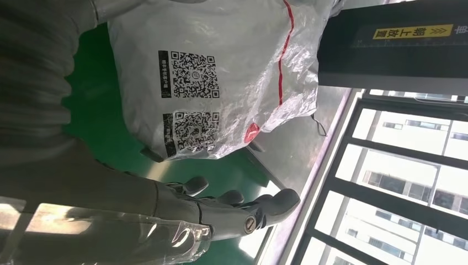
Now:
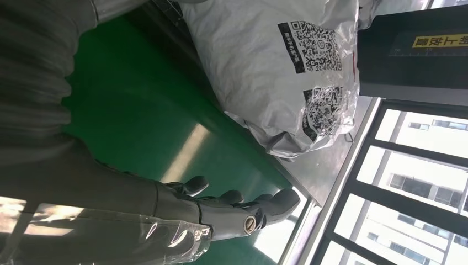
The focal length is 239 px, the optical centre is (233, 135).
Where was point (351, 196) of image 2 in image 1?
[330, 193]
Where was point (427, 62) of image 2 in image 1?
[385, 52]
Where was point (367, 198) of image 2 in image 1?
[346, 195]
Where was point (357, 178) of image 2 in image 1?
[336, 175]
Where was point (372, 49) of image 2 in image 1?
[337, 41]
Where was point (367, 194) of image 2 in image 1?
[346, 190]
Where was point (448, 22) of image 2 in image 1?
[404, 16]
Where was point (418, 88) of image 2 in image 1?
[377, 76]
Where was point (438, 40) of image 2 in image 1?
[395, 32]
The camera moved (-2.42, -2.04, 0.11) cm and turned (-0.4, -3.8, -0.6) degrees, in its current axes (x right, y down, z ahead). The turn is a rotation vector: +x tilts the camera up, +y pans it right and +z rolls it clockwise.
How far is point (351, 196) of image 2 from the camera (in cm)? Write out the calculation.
Same point in image 1: (330, 193)
Lens distortion: small
With the camera's turn undone = (330, 193) rotated by (0.4, 3.8, 0.6) degrees = (348, 194)
Disparity in x = 348 - 351 = -3 px, too small to triangulate
Depth by eye ≈ 311.5 cm
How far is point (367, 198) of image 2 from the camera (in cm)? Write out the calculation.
Same point in image 1: (346, 195)
Lens distortion: small
With the camera's turn undone = (346, 195) rotated by (0.4, 3.8, 0.6) degrees = (365, 197)
Disparity in x = 365 - 367 = -2 px, too small to triangulate
Depth by eye ≈ 302.5 cm
